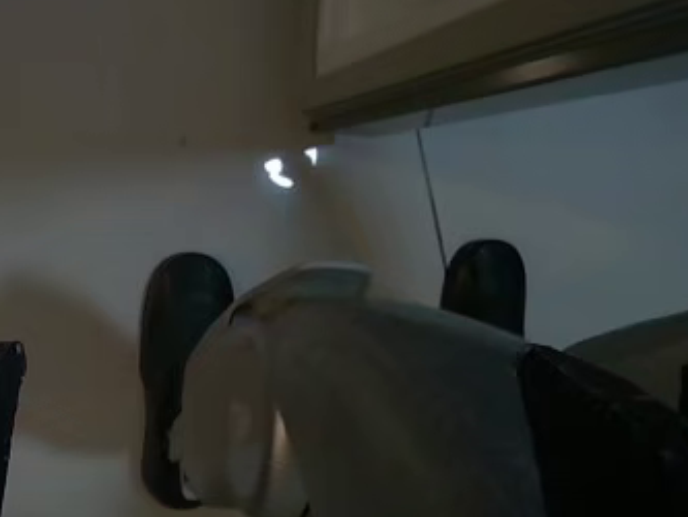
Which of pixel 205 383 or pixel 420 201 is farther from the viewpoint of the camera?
pixel 420 201

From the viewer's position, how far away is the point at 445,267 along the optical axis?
670mm

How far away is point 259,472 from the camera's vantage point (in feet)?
0.96

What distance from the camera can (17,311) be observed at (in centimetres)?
56.8

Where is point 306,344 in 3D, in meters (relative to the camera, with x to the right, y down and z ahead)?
(-0.012, 0.026, 0.258)

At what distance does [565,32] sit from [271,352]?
14.3 cm

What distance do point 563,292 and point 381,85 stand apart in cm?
31.8

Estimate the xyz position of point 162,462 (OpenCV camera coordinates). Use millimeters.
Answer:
(-131, 148, 596)

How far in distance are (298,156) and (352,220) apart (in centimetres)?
6.3

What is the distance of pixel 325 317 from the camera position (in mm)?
264

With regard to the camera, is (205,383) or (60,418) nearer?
(205,383)

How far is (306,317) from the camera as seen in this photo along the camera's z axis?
10.72 inches

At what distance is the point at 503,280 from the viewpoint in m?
0.65

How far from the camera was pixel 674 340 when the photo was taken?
0.39 m

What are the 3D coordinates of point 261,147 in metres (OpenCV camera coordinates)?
(-0.061, -0.081, 0.619)

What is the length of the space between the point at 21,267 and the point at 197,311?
12.8 centimetres

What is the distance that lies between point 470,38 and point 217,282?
298 mm

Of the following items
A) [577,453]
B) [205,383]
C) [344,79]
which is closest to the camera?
[577,453]

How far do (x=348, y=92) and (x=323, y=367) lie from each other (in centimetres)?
30.3

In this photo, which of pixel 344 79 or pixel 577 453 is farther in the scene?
pixel 344 79

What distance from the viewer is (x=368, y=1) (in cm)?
62.5

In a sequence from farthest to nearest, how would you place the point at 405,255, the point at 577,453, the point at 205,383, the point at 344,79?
the point at 405,255 > the point at 344,79 > the point at 205,383 > the point at 577,453

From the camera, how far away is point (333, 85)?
55.2 centimetres
